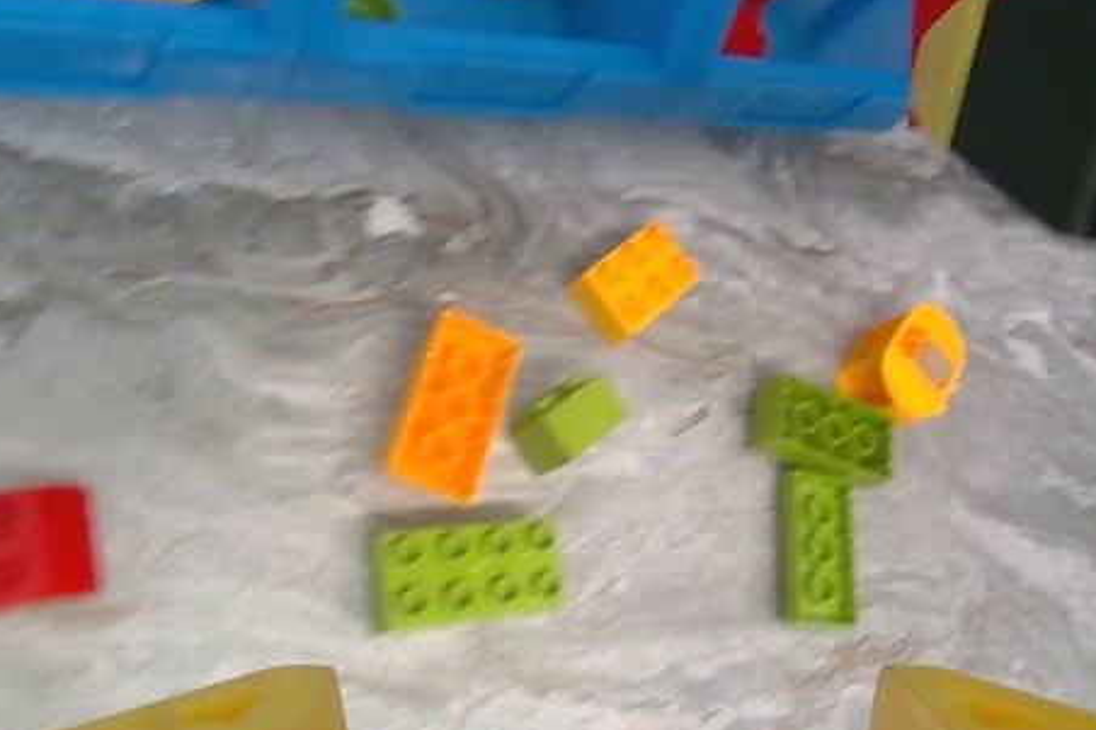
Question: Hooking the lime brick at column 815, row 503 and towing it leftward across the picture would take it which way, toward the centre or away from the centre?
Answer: toward the centre

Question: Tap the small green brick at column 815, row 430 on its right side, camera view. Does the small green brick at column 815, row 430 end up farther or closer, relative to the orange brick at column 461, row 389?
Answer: closer

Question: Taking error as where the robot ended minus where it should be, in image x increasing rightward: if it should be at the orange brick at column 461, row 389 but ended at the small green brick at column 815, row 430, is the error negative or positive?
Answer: positive

